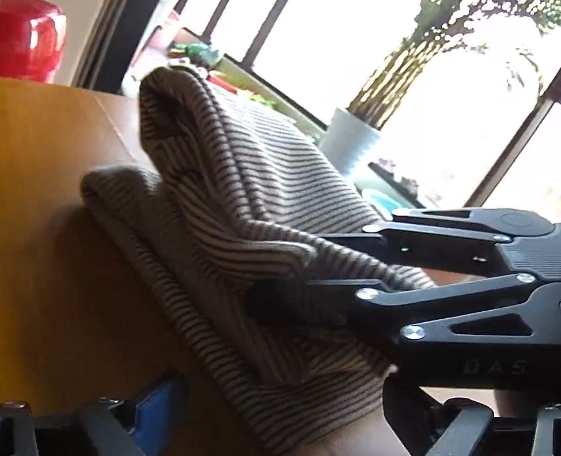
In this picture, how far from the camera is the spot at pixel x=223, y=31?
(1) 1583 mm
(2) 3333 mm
2

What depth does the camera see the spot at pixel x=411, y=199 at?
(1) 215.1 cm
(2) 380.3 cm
1

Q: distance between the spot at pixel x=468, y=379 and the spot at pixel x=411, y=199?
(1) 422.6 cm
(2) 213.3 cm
2

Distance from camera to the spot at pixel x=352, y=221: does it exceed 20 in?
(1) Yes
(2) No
2

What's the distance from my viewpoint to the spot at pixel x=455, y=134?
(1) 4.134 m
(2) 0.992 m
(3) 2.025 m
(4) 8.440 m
3

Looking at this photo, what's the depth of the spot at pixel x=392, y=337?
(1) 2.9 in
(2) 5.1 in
2

